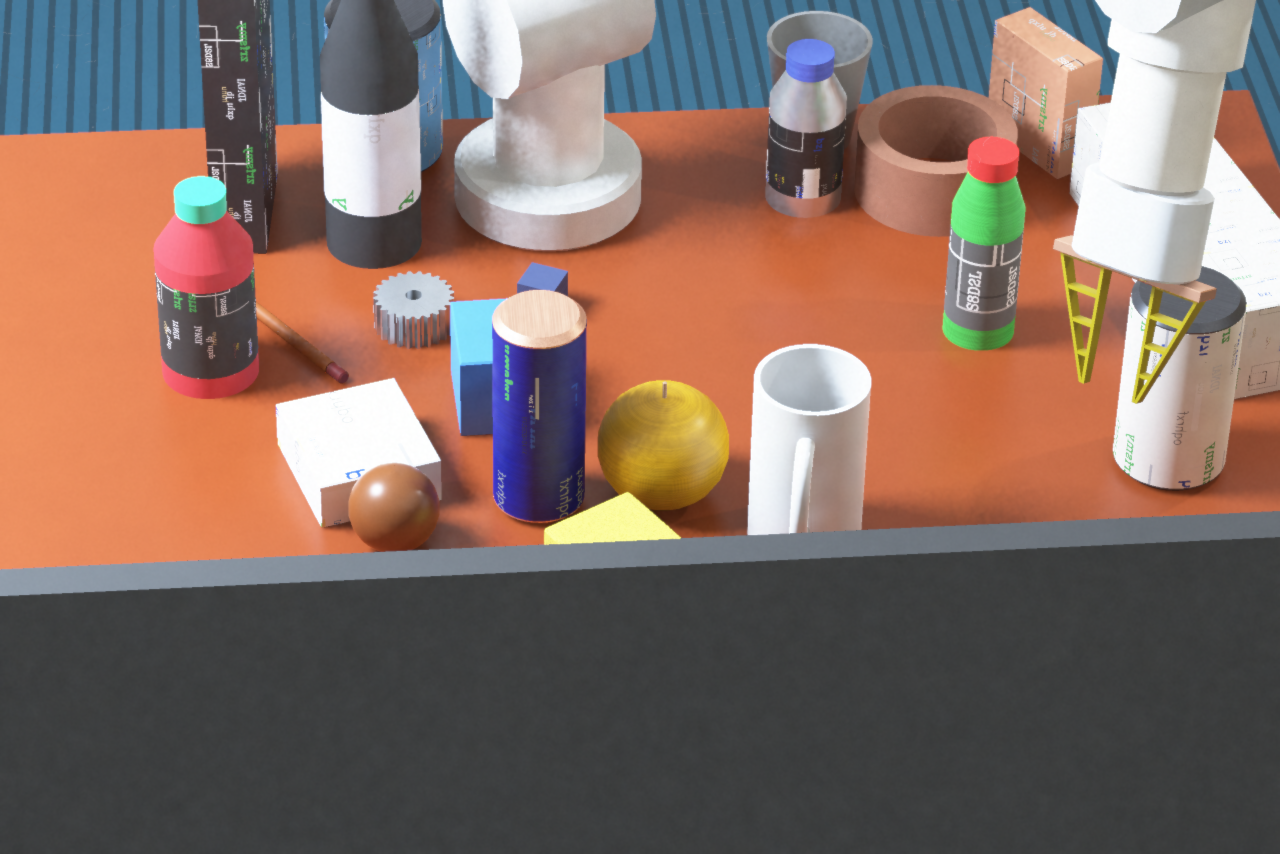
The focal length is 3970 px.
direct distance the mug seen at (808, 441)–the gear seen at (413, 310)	32 cm.
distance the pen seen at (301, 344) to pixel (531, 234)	17 cm.
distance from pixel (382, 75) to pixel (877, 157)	33 cm.
